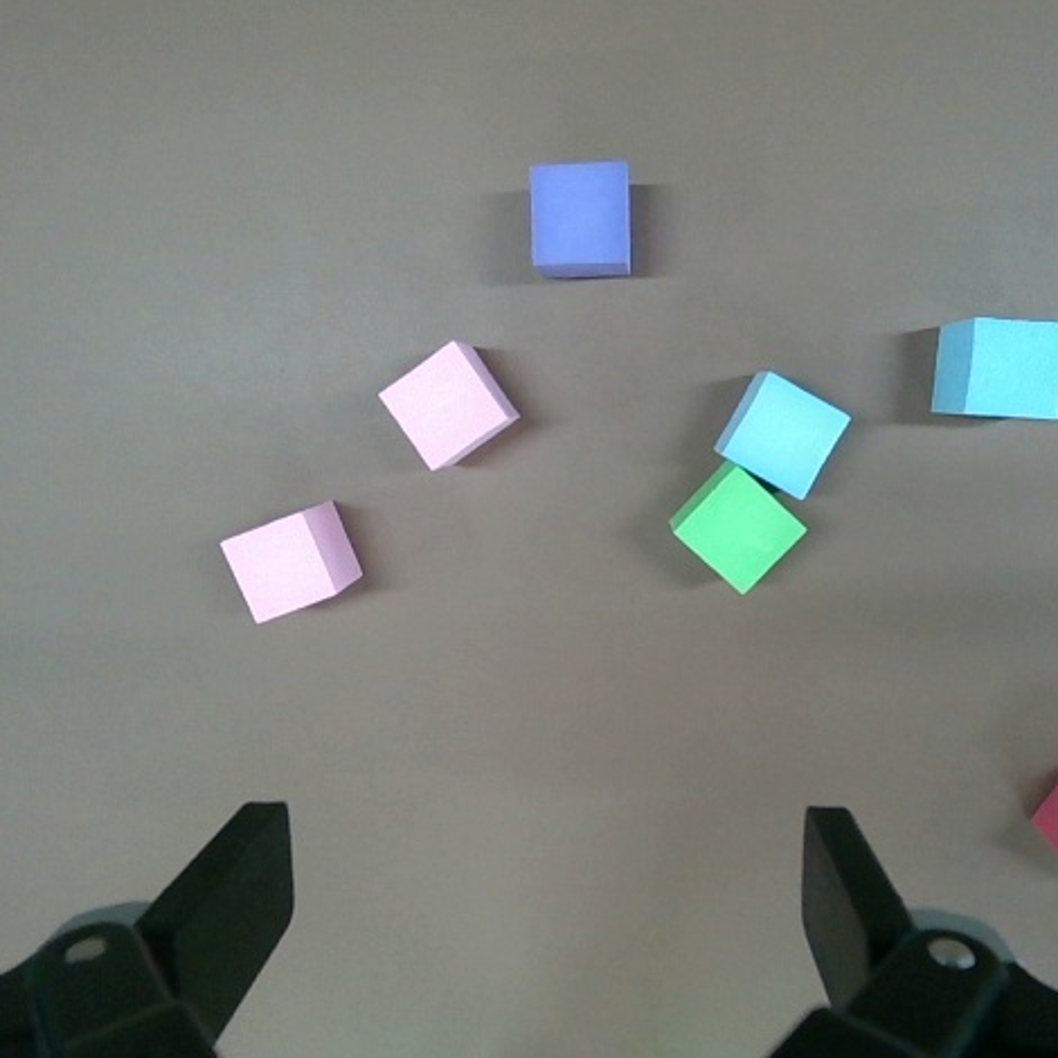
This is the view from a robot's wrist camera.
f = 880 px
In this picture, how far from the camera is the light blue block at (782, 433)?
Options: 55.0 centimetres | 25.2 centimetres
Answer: 55.0 centimetres
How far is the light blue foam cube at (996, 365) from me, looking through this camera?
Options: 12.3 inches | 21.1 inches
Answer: 21.1 inches
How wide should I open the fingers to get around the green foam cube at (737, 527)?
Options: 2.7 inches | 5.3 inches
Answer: 2.7 inches
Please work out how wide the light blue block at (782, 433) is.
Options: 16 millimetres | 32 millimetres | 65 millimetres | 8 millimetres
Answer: 65 millimetres
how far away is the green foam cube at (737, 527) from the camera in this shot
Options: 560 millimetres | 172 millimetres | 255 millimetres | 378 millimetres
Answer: 560 millimetres
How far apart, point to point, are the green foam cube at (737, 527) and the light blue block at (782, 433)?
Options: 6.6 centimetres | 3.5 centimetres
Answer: 6.6 centimetres
